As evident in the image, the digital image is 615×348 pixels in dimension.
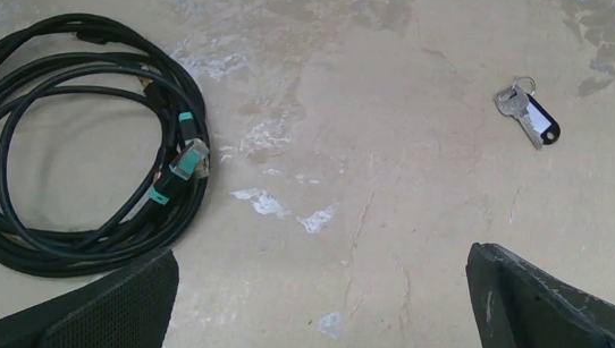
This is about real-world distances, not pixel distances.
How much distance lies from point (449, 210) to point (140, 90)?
0.24 meters

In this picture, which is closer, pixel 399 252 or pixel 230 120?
pixel 399 252

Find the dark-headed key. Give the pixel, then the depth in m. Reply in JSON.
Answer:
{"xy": [545, 126], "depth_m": 0.360}

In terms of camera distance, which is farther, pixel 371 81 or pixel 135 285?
pixel 371 81

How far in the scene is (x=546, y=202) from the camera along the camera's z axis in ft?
1.13

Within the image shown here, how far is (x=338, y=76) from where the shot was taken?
1.226 ft

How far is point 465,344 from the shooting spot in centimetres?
31.7

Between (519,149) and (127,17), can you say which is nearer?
(519,149)

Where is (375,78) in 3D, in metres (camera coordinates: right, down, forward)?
(0.053, -0.074, 0.373)

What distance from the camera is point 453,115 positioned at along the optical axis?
0.36 m

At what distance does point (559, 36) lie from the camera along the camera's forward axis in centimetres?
38.7

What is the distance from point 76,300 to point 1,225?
262 mm

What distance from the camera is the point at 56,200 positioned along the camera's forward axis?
1.129ft

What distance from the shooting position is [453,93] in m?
0.37

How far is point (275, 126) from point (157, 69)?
9.5cm

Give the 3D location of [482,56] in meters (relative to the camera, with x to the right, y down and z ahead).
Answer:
(0.142, -0.095, 0.380)

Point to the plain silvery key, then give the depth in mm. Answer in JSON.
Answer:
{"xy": [511, 101], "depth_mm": 366}

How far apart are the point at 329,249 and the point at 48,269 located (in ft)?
0.58

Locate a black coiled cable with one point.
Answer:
(60, 161)

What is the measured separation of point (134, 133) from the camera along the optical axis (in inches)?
14.11
